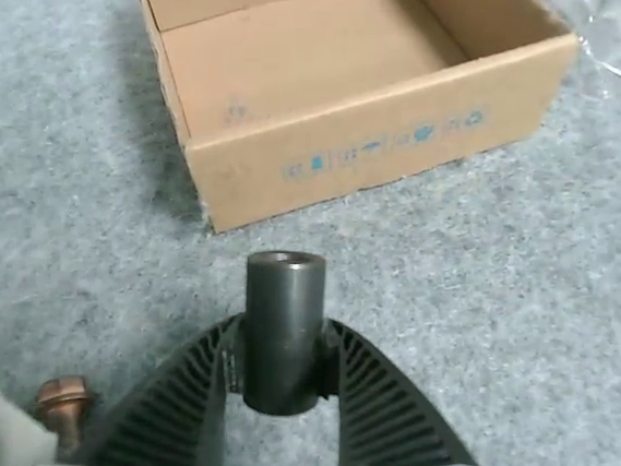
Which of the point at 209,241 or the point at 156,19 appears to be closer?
the point at 209,241

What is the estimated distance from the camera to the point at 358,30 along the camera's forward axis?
272 mm

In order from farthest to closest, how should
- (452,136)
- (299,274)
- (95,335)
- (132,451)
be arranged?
(452,136) → (95,335) → (299,274) → (132,451)

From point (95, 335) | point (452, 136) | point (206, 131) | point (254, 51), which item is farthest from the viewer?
point (254, 51)

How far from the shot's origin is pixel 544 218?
0.666 feet

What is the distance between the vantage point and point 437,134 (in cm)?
20.1

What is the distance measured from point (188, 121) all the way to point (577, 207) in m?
0.180

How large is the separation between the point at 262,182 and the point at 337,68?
102mm

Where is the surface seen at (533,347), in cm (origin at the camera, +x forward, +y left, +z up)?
(17.4, -7.9, -4.0)

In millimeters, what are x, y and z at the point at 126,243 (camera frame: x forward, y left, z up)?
(208, 78, -5)

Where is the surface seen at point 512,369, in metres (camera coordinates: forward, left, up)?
(0.171, -0.070, -0.047)

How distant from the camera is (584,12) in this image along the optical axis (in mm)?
253

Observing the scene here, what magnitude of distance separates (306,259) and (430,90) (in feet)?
0.312

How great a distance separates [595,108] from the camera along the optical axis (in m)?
0.236

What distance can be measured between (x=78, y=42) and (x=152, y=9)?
0.178 feet

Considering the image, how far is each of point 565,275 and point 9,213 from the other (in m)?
0.235

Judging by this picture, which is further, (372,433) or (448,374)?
(448,374)

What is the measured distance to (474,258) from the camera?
194 mm

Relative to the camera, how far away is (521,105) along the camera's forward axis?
20.5cm

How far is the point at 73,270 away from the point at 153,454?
0.143 m

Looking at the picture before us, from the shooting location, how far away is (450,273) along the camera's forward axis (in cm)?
19.1

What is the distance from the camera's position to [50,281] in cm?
20.0

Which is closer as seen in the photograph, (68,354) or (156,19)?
(68,354)
